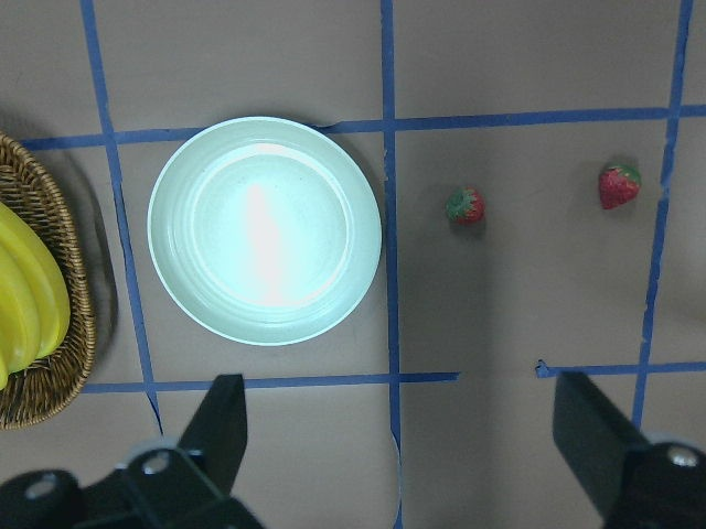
(1) the depth at the surface at (170, 374)?
Options: 35.2 inches | 19.7 inches | 11.0 inches | 62.8 inches
Solution: 19.7 inches
(2) Estimate the camera's range to the surface at (495, 352).
Options: 19.4 inches | 28.1 inches
Solution: 19.4 inches
(3) How far back from the lens is the surface at (277, 288)?
Options: 9.8 inches | 18.4 inches
Solution: 18.4 inches
(4) Check whether the distance from the camera to the surface at (271, 79) exceeds 40 inches.
Options: Yes | No
Solution: No
(5) Find the real distance, not the image one, between the surface at (277, 288) and the surface at (495, 352).
Options: 18.0 inches | 8.5 inches | 12.3 inches | 26.2 inches
Solution: 8.5 inches
